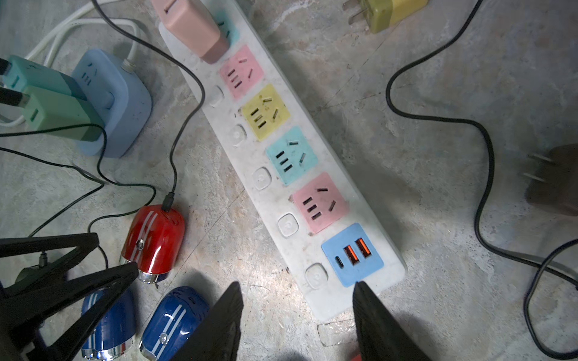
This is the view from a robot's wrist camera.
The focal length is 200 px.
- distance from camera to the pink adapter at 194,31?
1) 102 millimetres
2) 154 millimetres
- 2
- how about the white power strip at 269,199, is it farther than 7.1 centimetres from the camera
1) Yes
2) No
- 1
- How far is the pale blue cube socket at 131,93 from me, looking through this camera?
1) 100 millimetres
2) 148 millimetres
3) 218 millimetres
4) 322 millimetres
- 3
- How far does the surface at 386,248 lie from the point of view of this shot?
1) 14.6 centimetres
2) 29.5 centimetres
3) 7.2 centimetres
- 1
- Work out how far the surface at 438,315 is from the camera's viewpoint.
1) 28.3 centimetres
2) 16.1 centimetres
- 2
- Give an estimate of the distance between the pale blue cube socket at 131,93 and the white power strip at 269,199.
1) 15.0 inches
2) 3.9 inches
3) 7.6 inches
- 3
